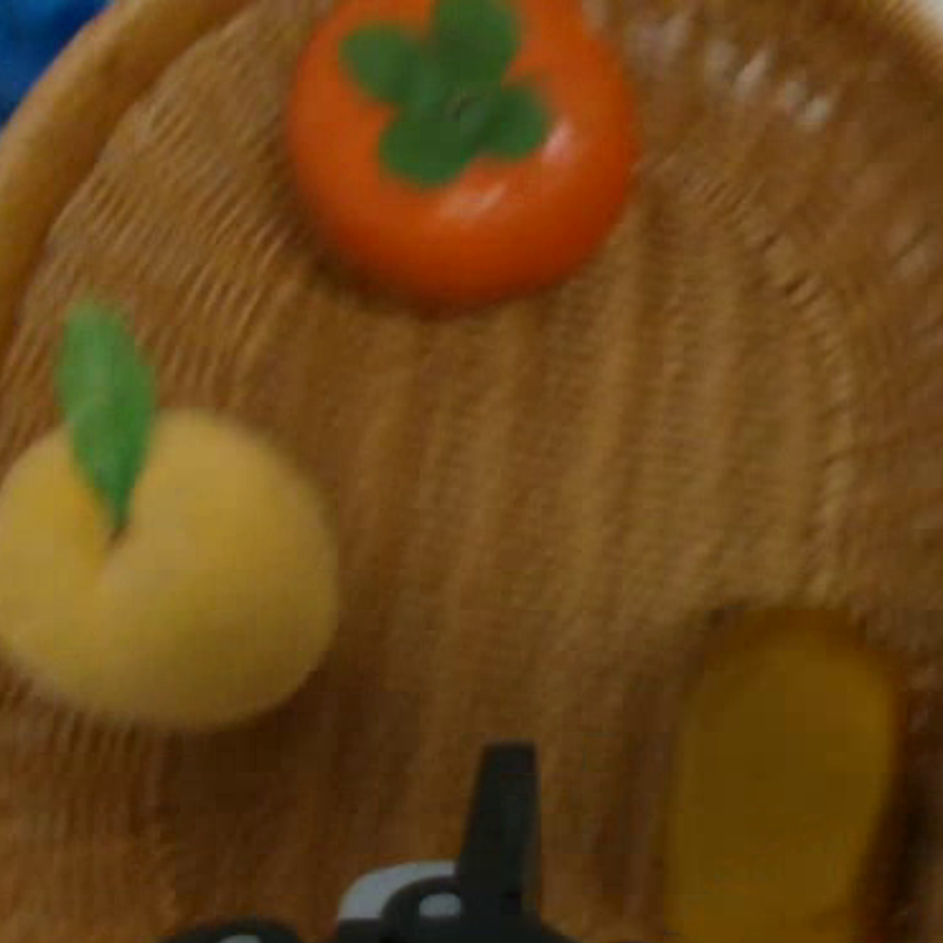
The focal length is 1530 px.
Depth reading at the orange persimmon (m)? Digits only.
0.385
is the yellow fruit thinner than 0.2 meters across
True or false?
True
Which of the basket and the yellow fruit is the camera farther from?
basket
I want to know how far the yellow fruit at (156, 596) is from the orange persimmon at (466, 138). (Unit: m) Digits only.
0.138
